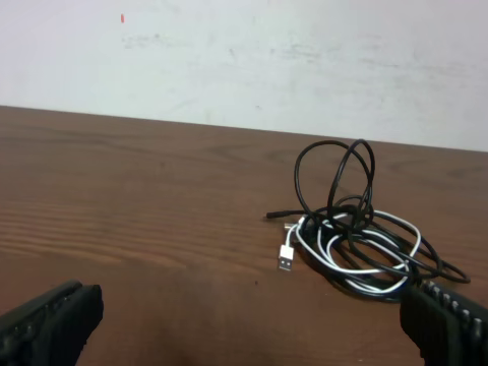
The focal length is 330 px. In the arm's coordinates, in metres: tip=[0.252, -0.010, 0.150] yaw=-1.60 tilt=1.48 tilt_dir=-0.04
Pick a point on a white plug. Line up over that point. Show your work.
White plug: at (288, 258)
Where the gripper would land: below the image
Error right in the image ≈ 0.053 m
Error up in the image ≈ 0.178 m
Image right, in the arm's axes = (cos(yaw), sin(yaw)) = (cos(-1.60), sin(-1.60)) = (-0.029, -1.000)
Image up, in the arm's axes = (-sin(yaw), cos(yaw)) = (1.000, -0.029)
Move = error right × image right + error up × image up = 0.053 × (-0.029, -1.000) + 0.178 × (1.000, -0.029) = (0.176, -0.058) m
Goal = tip + move = (0.252, -0.010) + (0.176, -0.058) = (0.428, -0.068) m
Distance to move = √(0.176² + (-0.058)²) = 0.185 m
Lined up before the move (within 0.02 m)? 0.185 ≥ 0.02, so no
